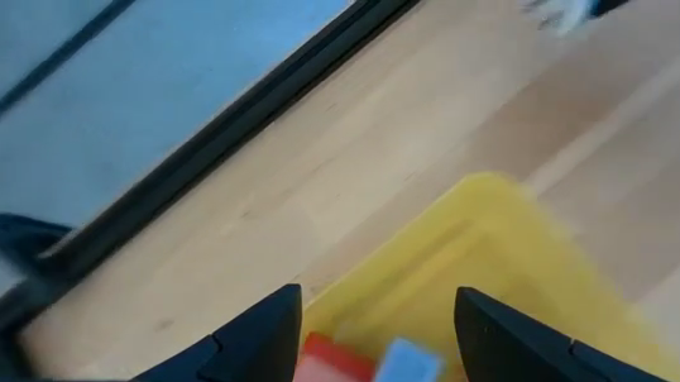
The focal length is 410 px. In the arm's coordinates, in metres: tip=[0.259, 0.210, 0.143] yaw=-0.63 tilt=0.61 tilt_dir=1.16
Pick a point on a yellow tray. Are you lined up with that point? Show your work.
Yellow tray: pixel (482, 242)
Going straight down, the gripper lands at: (392, 320)
Error right in the picture ≈ 0.058 m
Error up in the picture ≈ 0.047 m
Picture right, in the arm's axes = (cos(yaw), sin(yaw)) = (cos(-0.63), sin(-0.63)) = (0.808, -0.589)
Picture up, in the arm's axes = (-sin(yaw), cos(yaw)) = (0.589, 0.808)
Move = error right × picture right + error up × picture up = 0.058 × (0.808, -0.589) + 0.047 × (0.589, 0.808) = (0.075, 0.004) m
Target = tip + move = (0.259, 0.210) + (0.075, 0.004) = (0.334, 0.214) m
Length of the move = √(0.075² + 0.004²) = 0.075 m
Lined up (within 0.02 m)? 0.075 ≥ 0.02, so no
